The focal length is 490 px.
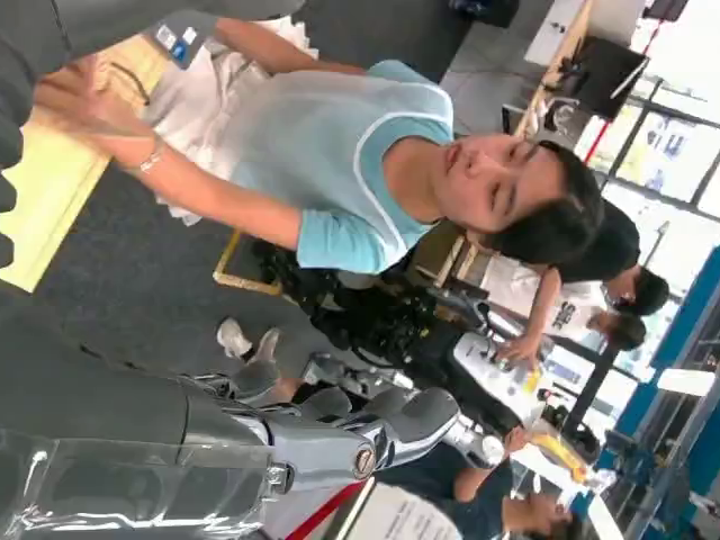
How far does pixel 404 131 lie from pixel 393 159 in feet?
0.191

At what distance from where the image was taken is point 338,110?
0.932m

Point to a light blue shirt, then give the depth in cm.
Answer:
(334, 146), 92.5 cm

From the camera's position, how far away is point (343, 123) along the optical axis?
36.36 inches

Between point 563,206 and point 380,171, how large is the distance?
0.324 metres

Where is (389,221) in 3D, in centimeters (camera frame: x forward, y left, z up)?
(91.8, -5.5, 9.2)

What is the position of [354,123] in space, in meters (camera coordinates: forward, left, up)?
(0.917, 0.011, 0.276)

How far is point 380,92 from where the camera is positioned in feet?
3.051

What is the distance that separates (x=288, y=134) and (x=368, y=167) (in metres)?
0.185

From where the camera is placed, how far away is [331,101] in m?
0.945

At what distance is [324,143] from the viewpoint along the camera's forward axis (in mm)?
933

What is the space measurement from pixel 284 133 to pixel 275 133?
0.022 meters

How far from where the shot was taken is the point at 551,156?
2.464ft

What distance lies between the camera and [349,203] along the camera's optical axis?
0.927 m

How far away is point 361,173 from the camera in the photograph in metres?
0.907
